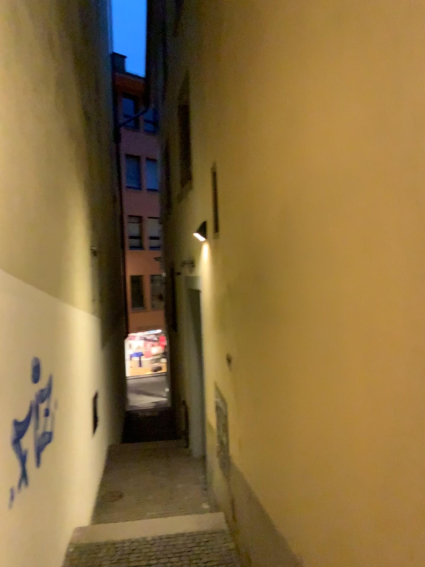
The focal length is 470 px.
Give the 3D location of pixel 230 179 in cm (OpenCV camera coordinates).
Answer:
(12, -63, 299)

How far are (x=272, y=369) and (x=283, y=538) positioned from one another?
766 mm

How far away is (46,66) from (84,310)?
230cm

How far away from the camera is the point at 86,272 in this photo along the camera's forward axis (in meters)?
4.91

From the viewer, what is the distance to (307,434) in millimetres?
1851

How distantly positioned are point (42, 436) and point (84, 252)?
240cm

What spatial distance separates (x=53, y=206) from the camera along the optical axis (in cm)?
333

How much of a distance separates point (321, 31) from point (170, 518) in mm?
4049

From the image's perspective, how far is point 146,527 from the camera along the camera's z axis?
160 inches

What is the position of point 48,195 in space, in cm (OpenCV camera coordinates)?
(-113, -57, 324)

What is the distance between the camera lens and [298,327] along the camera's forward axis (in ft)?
6.32

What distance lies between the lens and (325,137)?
61.7 inches

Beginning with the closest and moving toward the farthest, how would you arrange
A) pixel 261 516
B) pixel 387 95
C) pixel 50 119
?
pixel 387 95, pixel 261 516, pixel 50 119

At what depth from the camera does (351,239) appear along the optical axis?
139 cm

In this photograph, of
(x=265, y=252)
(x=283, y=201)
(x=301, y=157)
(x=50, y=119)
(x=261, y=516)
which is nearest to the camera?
(x=301, y=157)

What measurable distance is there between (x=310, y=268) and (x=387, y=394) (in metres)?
0.67

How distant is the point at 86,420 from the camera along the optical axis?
4.32 metres

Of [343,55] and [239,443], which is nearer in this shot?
[343,55]

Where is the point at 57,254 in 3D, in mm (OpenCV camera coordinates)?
(-1106, -162, 3348)

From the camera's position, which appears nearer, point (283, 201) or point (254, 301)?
point (283, 201)

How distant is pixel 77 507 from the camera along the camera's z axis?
4.04 meters

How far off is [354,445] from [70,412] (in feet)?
9.32

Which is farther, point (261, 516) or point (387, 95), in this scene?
point (261, 516)
